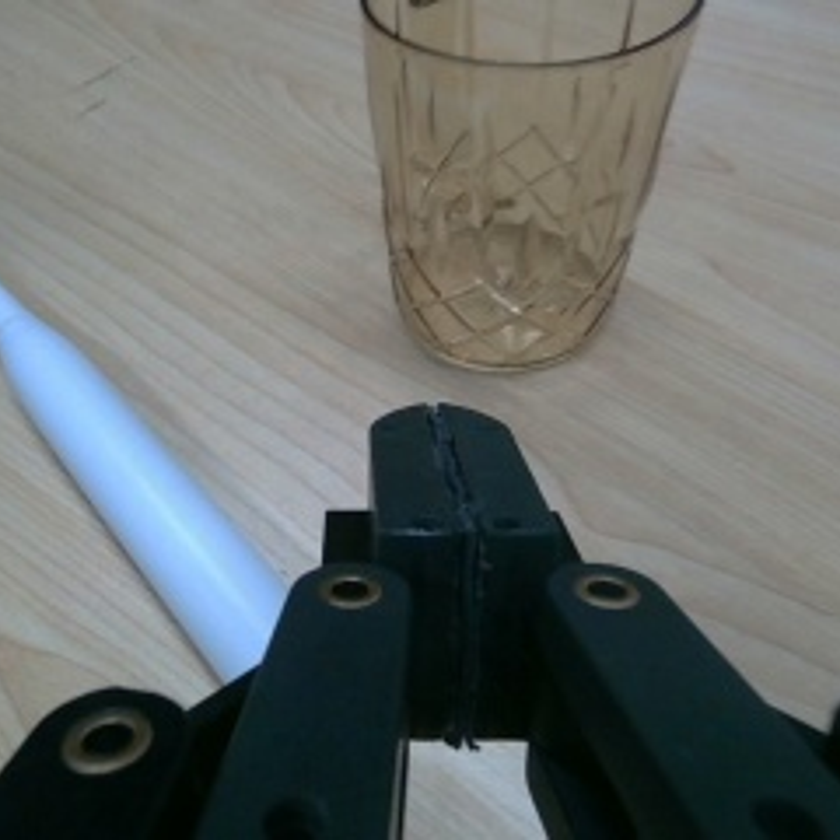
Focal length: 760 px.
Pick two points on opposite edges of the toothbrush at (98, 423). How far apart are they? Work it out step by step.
Real size ~ 2.3 cm
Edges: (60, 453), (127, 402)
Size in the image = sqrt((127 - 60)**2 + (453 - 402)**2) = 84 px
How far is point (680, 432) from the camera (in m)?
0.216
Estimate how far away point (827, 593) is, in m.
0.185
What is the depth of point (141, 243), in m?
0.285
